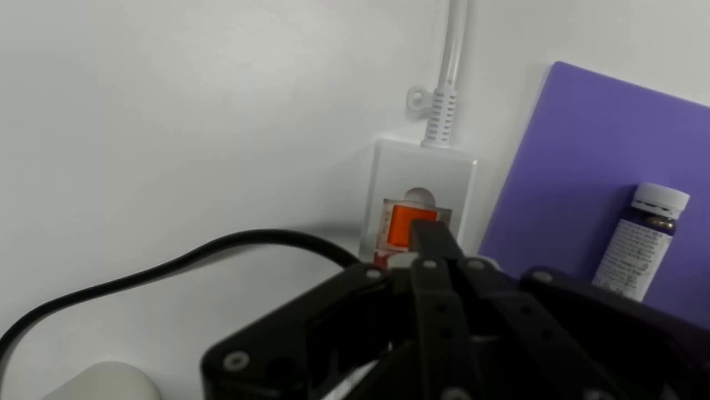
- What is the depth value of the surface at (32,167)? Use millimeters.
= 244
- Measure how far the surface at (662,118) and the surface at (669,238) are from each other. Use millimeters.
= 64
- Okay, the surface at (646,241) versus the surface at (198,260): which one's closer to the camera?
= surface at (646,241)
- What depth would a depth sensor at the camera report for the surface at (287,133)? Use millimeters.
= 231
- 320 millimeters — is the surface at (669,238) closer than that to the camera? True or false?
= true
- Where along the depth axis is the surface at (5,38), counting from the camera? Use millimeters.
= 231
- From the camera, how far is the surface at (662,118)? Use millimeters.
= 216
